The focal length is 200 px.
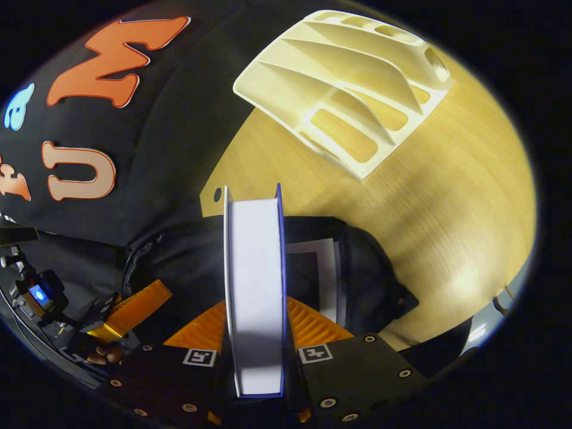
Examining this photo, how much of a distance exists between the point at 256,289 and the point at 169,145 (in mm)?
579

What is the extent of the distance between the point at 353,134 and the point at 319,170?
9.9cm

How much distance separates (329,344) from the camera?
0.220 feet

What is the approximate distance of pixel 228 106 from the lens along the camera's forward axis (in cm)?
47.5

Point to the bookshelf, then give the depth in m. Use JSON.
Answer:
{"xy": [349, 89], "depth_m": 0.276}

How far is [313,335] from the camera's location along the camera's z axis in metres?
0.085

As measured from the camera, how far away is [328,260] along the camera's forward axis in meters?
0.258

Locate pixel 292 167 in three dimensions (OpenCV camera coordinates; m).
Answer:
(0.017, -0.112, 0.393)

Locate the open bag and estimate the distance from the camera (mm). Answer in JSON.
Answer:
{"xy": [367, 280], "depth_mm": 212}

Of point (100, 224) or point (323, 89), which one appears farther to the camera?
point (100, 224)

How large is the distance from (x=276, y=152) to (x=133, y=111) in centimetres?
40.8

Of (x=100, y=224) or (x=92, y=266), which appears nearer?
(x=92, y=266)

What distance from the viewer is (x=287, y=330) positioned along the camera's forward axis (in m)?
0.098

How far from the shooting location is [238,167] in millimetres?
553

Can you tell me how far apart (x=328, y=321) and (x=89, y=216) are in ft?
2.924

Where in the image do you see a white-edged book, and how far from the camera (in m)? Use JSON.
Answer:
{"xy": [256, 278], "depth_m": 0.107}

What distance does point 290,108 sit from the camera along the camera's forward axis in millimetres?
322

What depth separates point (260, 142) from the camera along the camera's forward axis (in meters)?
0.491

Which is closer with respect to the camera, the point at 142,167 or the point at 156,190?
the point at 142,167

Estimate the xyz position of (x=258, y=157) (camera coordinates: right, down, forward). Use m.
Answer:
(-0.067, -0.173, 0.485)
